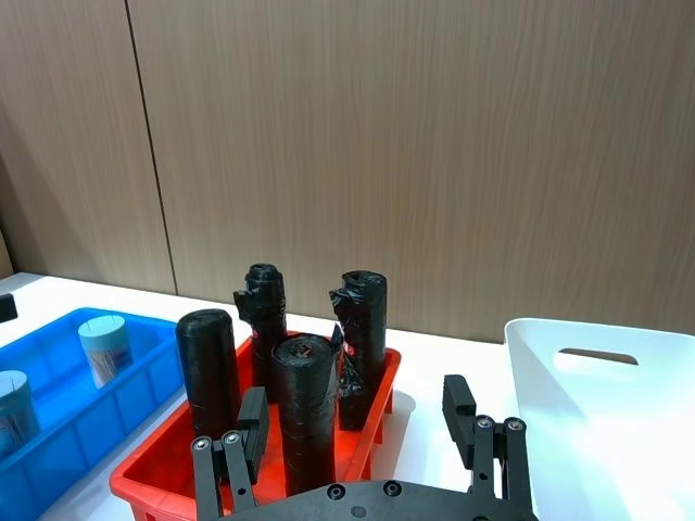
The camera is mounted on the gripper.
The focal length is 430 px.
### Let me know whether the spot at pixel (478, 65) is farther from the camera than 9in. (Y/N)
Y

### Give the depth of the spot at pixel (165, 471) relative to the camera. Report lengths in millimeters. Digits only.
361

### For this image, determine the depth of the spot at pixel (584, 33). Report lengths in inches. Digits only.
17.8

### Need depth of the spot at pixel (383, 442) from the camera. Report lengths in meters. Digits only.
0.442

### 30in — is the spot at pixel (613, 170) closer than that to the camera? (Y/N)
Y

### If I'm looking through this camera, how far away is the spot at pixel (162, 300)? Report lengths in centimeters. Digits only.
75.1

